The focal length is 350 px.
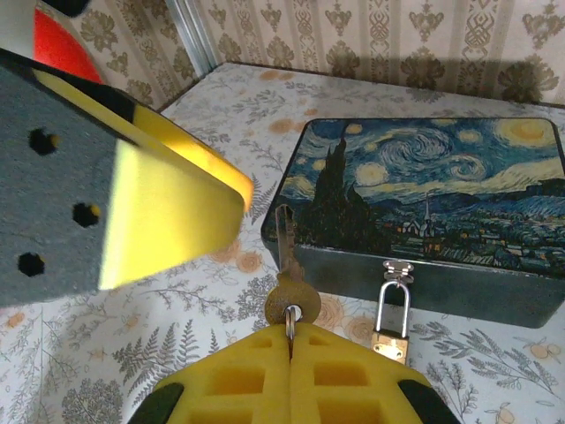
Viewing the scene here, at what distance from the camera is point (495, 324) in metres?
0.295

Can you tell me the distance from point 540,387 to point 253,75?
656 mm

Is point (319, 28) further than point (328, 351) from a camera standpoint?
Yes

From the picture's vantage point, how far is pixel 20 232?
0.075m

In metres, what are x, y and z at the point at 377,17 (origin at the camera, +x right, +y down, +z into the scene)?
(0.140, -0.295, 0.519)

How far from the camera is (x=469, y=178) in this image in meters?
0.295

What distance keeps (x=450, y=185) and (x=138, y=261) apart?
11.06 inches

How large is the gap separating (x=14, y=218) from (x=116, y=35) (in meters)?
0.723

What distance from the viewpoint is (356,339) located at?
12.37 inches

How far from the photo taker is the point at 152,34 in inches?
27.88

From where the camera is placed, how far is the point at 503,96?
0.490 metres

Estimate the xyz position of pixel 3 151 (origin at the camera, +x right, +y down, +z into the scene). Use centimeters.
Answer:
(-5.9, -1.3, 7.2)

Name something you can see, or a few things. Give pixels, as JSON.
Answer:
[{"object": "key", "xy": [284, 266]}]

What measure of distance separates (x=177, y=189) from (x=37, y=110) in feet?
0.105

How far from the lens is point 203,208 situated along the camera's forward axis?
0.090 meters

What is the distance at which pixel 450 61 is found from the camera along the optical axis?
50.0cm

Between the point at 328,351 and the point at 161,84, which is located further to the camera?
the point at 161,84

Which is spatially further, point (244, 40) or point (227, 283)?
point (244, 40)
